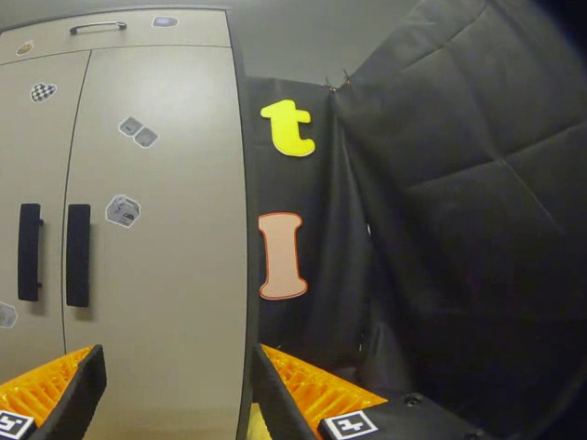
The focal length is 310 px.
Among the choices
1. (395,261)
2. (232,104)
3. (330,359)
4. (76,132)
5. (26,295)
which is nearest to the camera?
(26,295)

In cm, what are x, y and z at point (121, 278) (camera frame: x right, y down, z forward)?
(-21.3, 8.7, 32.5)

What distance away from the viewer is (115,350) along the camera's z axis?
0.305 meters

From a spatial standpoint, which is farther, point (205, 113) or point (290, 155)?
point (290, 155)

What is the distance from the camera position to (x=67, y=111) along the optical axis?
330mm

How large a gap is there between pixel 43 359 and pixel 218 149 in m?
0.432

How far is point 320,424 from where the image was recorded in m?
0.075

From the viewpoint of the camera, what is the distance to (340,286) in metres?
0.980

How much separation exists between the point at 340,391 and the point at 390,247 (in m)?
0.673

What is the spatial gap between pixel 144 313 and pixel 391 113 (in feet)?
2.284

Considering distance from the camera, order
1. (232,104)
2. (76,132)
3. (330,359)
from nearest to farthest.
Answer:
(76,132) → (232,104) → (330,359)

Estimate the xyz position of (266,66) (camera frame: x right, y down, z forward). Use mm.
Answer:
(-64, -825, 1270)

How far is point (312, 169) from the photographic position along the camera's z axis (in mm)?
1102

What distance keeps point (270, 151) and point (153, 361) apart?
0.934 meters

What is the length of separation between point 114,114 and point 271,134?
31.16 inches

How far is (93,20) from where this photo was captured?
375 millimetres

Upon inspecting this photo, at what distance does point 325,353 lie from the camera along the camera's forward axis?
97.9 cm

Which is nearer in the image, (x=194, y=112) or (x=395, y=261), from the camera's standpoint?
(x=194, y=112)

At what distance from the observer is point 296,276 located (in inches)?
42.09

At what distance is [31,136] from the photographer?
11.89 inches

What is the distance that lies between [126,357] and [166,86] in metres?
0.460

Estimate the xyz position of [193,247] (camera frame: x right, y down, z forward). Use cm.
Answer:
(-12.6, 4.1, 36.5)

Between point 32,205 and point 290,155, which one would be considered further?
point 290,155
